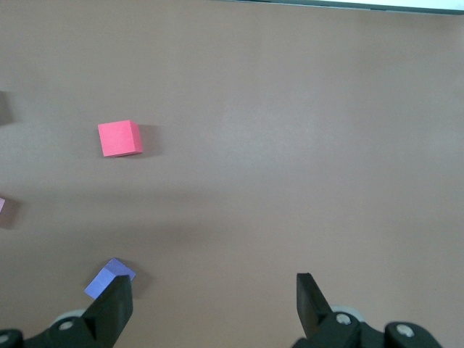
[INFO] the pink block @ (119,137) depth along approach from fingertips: 36.7 centimeters
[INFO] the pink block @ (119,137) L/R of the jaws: left
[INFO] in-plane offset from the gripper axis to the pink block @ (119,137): left by 19.6 centimeters; up by 8.8 centimeters
